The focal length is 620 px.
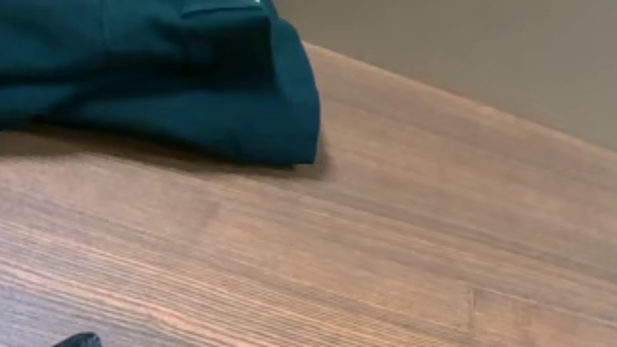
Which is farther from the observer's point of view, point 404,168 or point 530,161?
point 530,161

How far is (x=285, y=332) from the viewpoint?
1.063 feet

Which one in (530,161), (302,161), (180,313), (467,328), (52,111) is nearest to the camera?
(180,313)

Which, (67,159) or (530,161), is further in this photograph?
(530,161)

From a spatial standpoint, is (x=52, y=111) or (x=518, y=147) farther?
(x=518, y=147)

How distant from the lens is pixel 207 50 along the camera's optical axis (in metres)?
0.402

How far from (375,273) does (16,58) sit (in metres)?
0.238

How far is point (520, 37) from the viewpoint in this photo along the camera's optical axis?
570 millimetres

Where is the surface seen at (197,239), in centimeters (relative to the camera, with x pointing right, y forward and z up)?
(-6.0, 36.5, -3.6)

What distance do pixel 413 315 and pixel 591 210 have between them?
23.6 centimetres

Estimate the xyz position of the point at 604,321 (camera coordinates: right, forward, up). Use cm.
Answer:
(19.5, 38.7, -9.9)

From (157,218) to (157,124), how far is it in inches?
2.46

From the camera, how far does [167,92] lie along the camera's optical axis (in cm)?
40.4

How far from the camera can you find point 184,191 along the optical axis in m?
0.396

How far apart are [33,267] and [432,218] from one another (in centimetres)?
24.5

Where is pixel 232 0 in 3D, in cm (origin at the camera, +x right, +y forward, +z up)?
(-4.8, 40.8, 11.2)

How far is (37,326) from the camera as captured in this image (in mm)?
298

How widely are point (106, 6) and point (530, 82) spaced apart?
396mm

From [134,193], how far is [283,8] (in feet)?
0.977

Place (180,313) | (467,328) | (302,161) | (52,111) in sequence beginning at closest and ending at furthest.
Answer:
(180,313)
(467,328)
(52,111)
(302,161)

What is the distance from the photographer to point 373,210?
42.4 centimetres

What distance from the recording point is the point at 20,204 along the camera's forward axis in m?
0.356

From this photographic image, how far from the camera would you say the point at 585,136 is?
24.04 inches
